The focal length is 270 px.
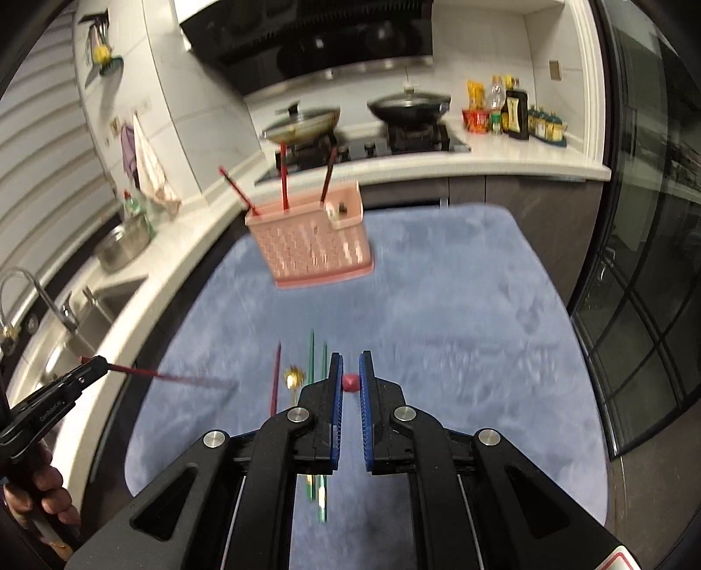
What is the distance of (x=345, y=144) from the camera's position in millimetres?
1057

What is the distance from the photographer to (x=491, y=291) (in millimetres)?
380

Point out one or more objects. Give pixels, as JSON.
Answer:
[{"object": "glass door", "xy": [648, 307]}]

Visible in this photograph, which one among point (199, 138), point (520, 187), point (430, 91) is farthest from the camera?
point (430, 91)

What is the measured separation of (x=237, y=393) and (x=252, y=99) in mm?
1296

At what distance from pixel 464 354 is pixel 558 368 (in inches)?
5.24

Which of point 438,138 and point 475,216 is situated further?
point 438,138

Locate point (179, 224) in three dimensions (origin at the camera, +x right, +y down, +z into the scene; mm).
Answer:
(-622, -254, 811)

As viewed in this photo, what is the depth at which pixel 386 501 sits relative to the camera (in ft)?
0.706

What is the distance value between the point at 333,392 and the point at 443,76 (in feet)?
4.483

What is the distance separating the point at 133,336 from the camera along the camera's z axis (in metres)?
0.413

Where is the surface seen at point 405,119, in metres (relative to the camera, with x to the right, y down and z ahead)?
(0.185, -0.612, 0.796)

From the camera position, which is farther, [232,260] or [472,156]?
[472,156]

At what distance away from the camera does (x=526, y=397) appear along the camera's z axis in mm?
254

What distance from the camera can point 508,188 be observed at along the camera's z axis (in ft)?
2.300

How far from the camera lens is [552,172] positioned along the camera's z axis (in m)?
0.615

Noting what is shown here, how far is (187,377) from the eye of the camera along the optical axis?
15.20 inches

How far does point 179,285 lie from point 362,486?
0.584 m
